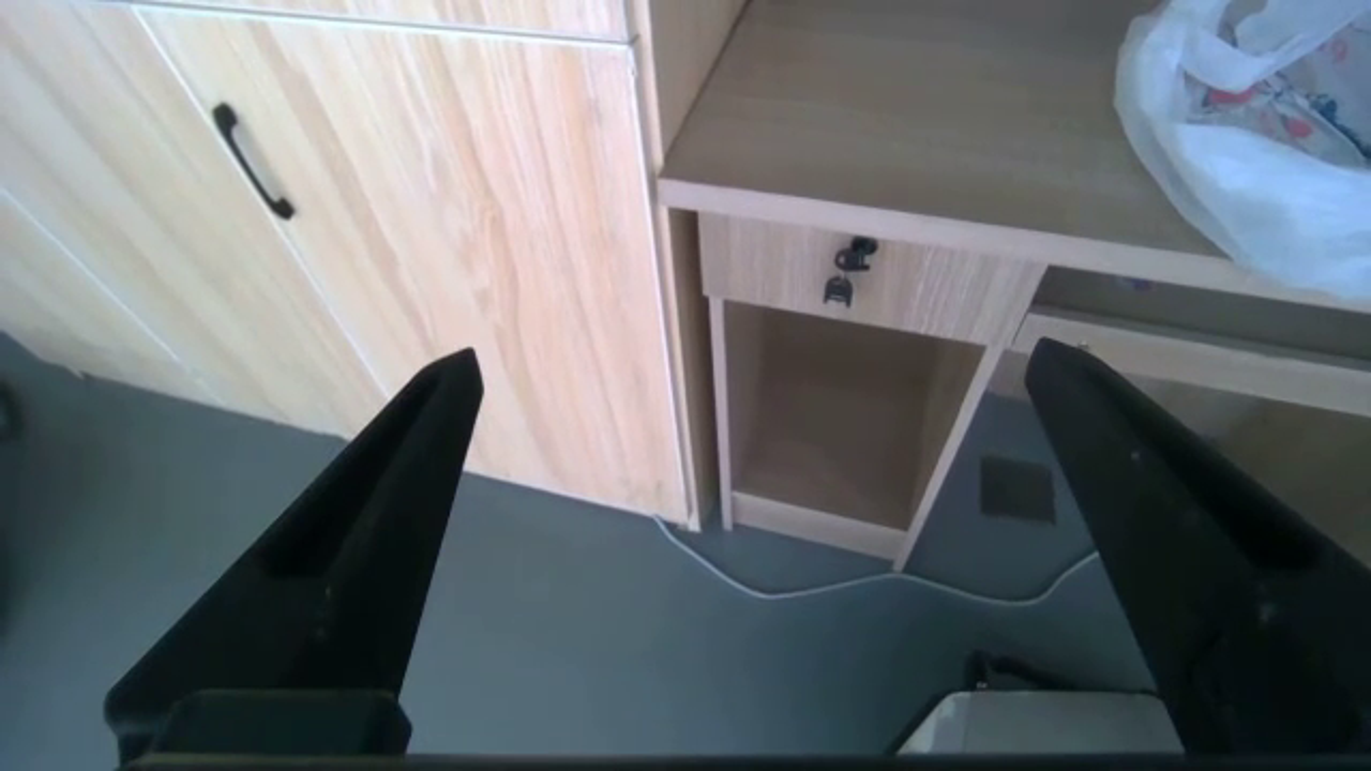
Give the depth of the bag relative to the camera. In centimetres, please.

60.0 centimetres.

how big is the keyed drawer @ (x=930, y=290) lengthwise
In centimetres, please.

28.5 centimetres.

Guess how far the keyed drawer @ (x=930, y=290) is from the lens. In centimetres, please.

62.2 centimetres.

